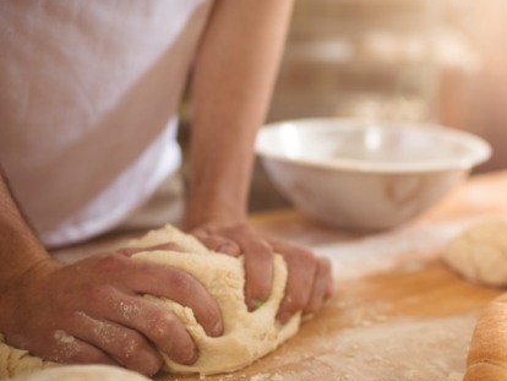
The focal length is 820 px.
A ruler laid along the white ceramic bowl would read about 301 mm.
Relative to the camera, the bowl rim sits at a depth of 1049 mm.
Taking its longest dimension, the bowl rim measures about 323 mm.
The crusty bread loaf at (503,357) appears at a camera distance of 742 mm.
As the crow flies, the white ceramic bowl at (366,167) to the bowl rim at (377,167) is 15 mm.
